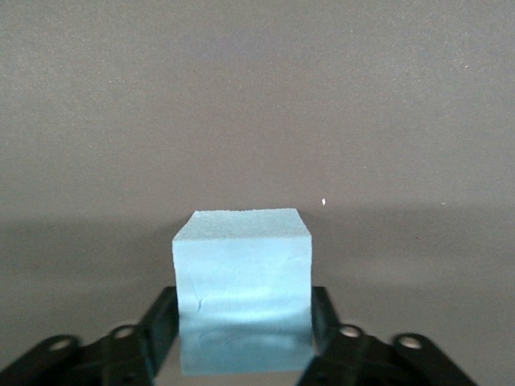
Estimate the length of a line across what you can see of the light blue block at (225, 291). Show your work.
Physical size ~ 5.6 cm
Edges: (178, 293), (310, 288)
Size in the image = sqrt((310 - 178)**2 + (293 - 288)**2) = 132 px
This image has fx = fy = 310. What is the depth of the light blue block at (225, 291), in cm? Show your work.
Distance from the camera = focal length * physical size / size in the image = 310 * 5.6 / 132 = 13.2 cm
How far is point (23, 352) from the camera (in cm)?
19.4
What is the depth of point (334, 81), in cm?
17.9
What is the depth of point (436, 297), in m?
0.203
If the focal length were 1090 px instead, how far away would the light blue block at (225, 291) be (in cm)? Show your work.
Distance from the camera = focal length * physical size / size in the image = 1090 * 5.6 / 132 = 46.2 cm
